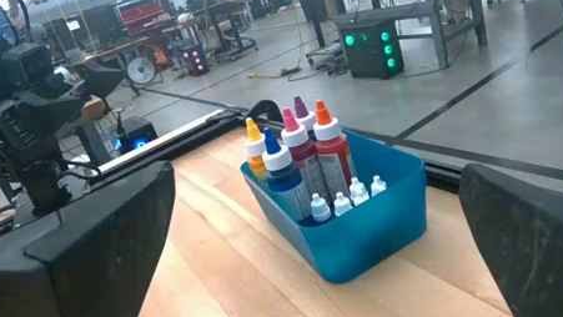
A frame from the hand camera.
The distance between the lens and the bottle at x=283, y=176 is 37.6 cm.
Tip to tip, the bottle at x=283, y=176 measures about 8.0 cm.
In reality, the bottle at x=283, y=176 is 3.0 cm wide.
